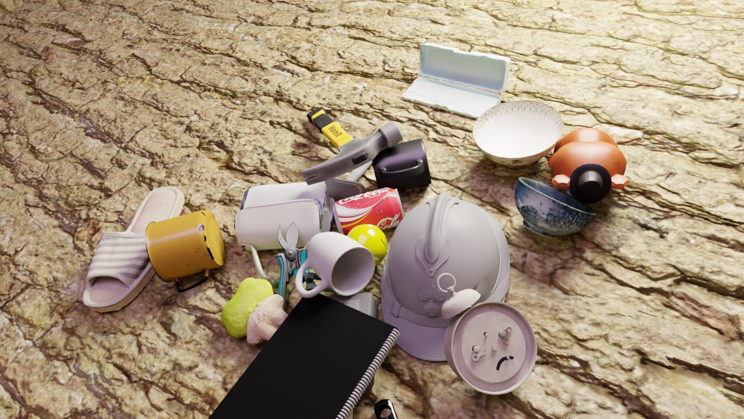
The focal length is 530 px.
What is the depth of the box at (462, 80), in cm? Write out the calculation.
Edges: (419, 64), (506, 87)
Physical size ≈ 17.5 cm
Size in the image = √((506 - 419)² + (87 - 64)²) = 90 px
Distance from the camera = focal length × physical size / size in the image = 530 × 17.5 / 90 = 103.1 cm
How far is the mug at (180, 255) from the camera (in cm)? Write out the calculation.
Edges: (150, 261), (224, 242)
Physical size ≈ 12.2 cm
Size in the image = √((224 - 150)² + (261 - 242)²) = 76 px
Distance from the camera = focal length × physical size / size in the image = 530 × 12.2 / 76 = 85.1 cm
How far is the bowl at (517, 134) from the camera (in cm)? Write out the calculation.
Edges: (472, 132), (562, 132)
Physical size ≈ 14.9 cm
Size in the image = 562 - 472 = 90 px
Distance from the camera = focal length × physical size / size in the image = 530 × 14.9 / 90 = 87.7 cm
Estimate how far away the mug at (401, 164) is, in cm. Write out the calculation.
Edges: (374, 172), (427, 161)
Physical size ≈ 8.9 cm
Size in the image = √((427 - 374)² + (172 - 161)²) = 54 px
Distance from the camera = focal length × physical size / size in the image = 530 × 8.9 / 54 = 87.4 cm
